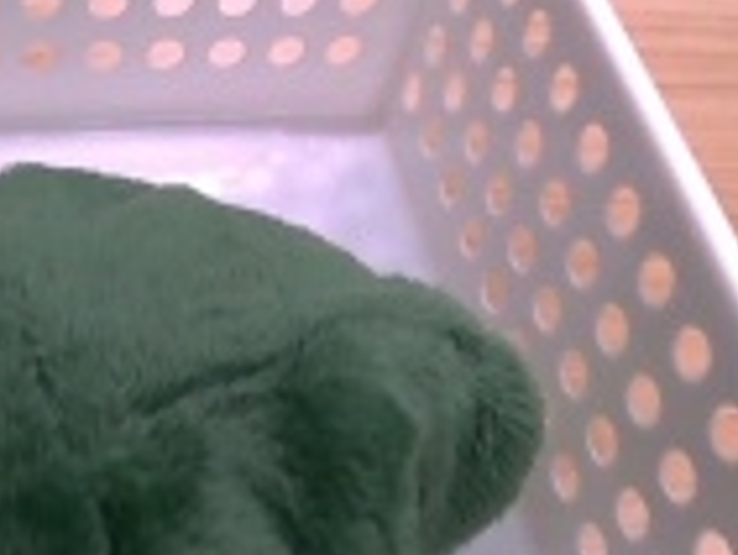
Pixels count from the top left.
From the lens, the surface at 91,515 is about 0.147 meters away.
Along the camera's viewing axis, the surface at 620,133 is 0.212 meters out.
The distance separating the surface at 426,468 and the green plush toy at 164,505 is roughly 0.047 meters.
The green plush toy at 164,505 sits 0.152 meters from the camera.
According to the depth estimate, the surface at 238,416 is 0.164 meters from the camera.
